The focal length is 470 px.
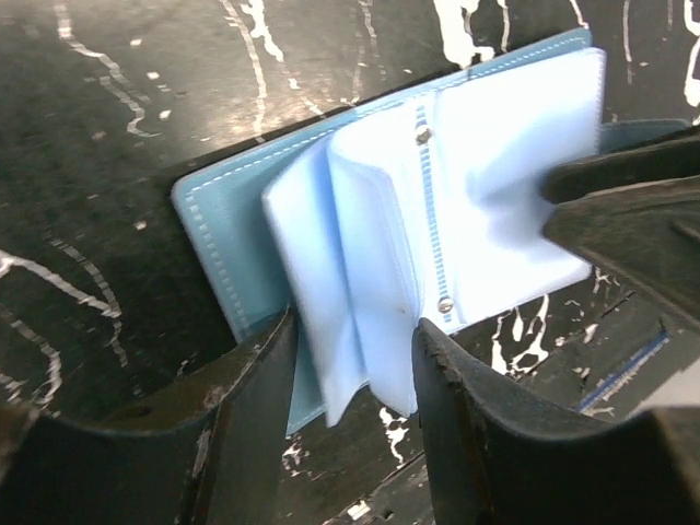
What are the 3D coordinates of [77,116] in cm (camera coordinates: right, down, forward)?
(-6.3, -3.4, 10.9)

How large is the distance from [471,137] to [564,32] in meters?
0.058

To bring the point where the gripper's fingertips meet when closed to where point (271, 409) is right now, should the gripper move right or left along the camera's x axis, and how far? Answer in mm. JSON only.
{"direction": "left", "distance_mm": 19}

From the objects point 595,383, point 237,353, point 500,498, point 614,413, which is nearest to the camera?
point 500,498

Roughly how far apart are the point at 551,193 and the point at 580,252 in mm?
37

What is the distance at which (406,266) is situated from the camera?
141 millimetres

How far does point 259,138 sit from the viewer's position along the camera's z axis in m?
0.133

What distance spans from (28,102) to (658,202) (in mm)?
162

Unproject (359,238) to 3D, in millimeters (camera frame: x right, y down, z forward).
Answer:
(3, -7, 144)

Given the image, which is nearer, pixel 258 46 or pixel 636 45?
pixel 258 46

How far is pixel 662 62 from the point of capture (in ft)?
0.693

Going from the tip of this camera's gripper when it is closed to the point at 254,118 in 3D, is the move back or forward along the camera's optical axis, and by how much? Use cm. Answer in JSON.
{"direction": "back", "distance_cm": 1.9}

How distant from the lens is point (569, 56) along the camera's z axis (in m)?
0.164

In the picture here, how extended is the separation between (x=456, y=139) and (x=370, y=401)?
110 mm

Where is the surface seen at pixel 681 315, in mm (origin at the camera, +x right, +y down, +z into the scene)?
(103, 16, 143)

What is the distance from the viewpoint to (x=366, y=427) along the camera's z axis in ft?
0.667

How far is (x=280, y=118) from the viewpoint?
0.134 metres

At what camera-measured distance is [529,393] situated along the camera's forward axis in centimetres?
8.4

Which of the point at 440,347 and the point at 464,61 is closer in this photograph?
the point at 440,347

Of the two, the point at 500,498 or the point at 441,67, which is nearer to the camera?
the point at 500,498

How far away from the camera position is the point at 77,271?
12.2 cm

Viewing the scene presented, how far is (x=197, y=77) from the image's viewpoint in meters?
0.119

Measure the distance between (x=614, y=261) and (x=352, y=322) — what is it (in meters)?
0.086

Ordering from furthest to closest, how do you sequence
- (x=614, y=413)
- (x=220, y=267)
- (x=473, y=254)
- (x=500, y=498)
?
1. (x=614, y=413)
2. (x=473, y=254)
3. (x=220, y=267)
4. (x=500, y=498)

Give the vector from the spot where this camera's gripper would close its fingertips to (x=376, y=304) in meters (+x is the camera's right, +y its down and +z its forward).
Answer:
(0.008, -0.006, 0.001)

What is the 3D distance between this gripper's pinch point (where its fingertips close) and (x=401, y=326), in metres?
0.016

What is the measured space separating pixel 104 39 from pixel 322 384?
11.3cm
